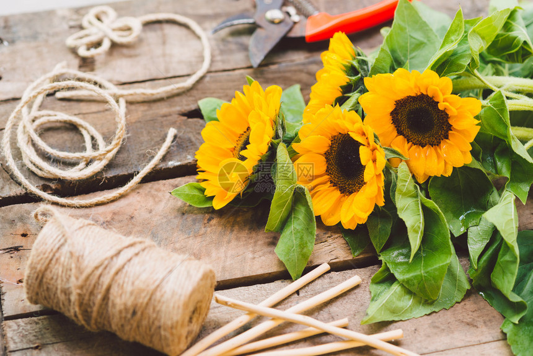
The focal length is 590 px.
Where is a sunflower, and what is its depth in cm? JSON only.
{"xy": [237, 142], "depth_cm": 55.4}
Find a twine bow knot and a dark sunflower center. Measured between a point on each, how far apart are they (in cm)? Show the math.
Twine bow knot: at (103, 31), depth ≈ 68.4 cm
Dark sunflower center: at (421, 120), depth ≈ 50.9 cm
Offset across the image ≈ 34.4 cm
Depth offset = 68.4 - 50.9 = 17.5 cm
Distance = sqrt(offset across the image^2 + depth offset^2) = sqrt(34.4^2 + 17.5^2) = 38.6 cm
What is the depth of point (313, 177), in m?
0.538
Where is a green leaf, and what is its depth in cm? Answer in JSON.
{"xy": [510, 245], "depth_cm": 47.9}
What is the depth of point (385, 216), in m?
0.534
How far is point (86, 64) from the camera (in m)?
0.676
